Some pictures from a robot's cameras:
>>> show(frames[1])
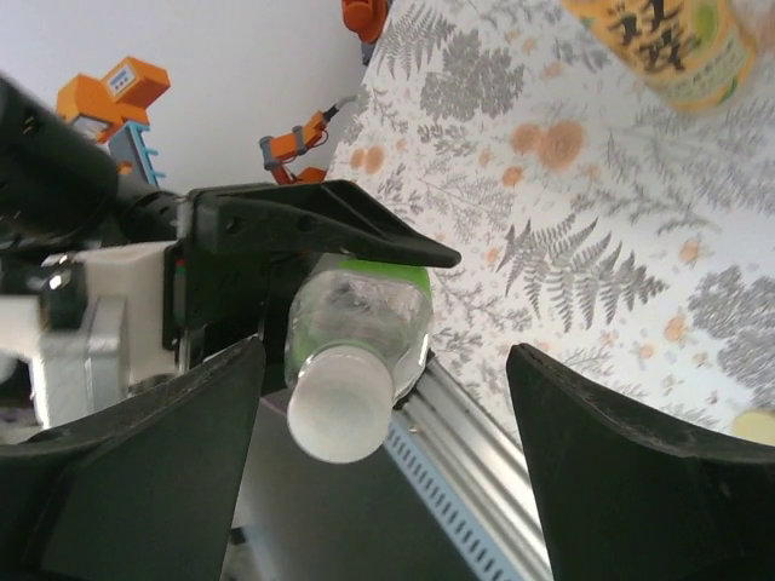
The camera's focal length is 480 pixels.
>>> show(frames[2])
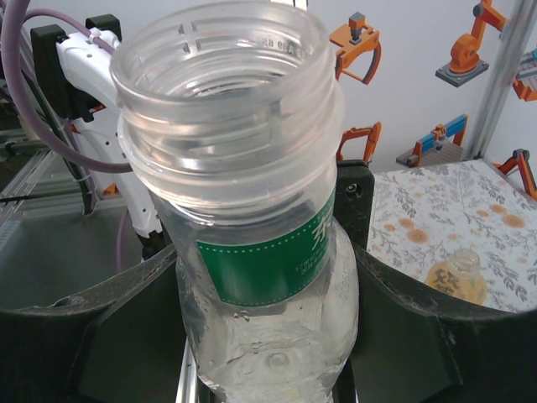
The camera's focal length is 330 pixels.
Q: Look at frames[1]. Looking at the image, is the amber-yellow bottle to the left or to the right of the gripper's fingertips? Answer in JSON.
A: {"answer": "right"}
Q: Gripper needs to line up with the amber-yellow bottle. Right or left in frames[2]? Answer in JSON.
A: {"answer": "right"}
